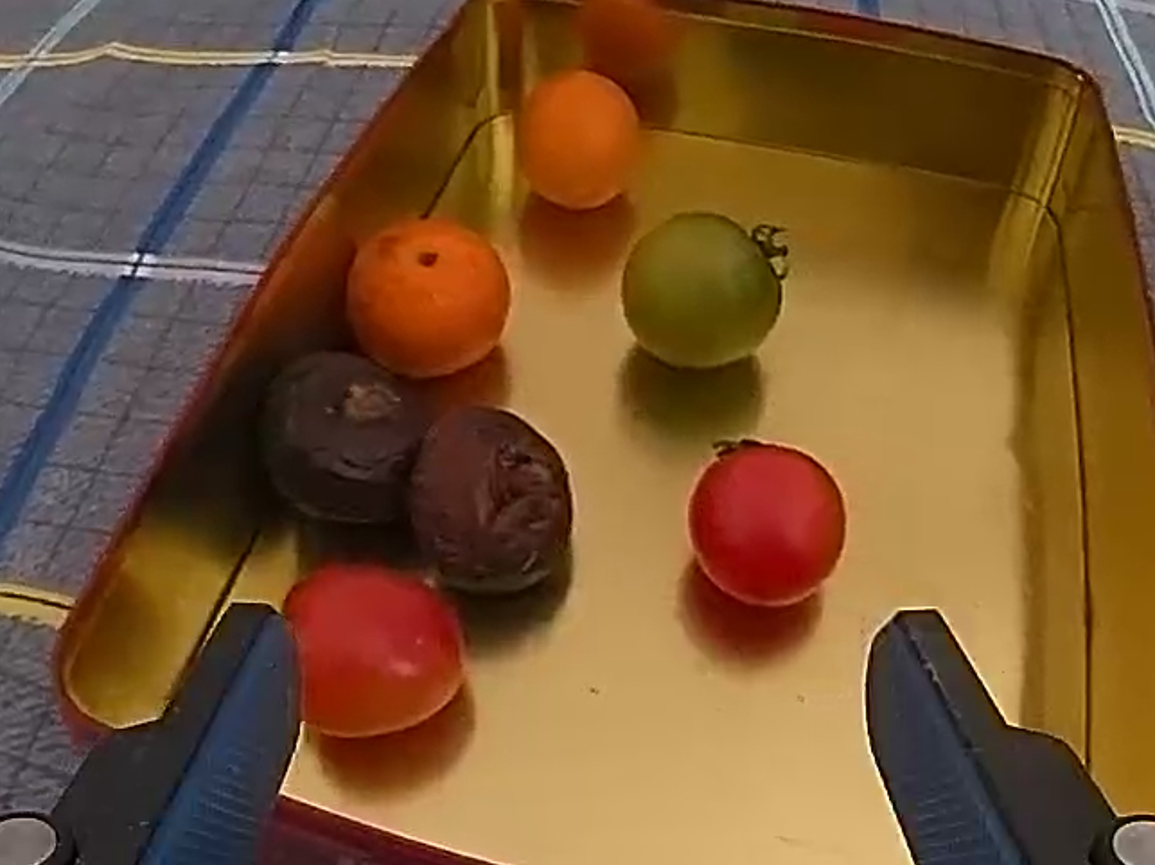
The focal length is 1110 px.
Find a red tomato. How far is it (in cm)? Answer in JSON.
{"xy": [767, 510], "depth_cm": 20.1}
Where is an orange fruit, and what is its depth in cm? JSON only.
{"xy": [428, 291], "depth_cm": 24.1}
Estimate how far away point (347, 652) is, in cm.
18.0
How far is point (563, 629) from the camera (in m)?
0.214
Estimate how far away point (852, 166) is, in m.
0.317
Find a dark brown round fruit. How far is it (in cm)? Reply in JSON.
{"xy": [487, 501], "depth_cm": 20.3}
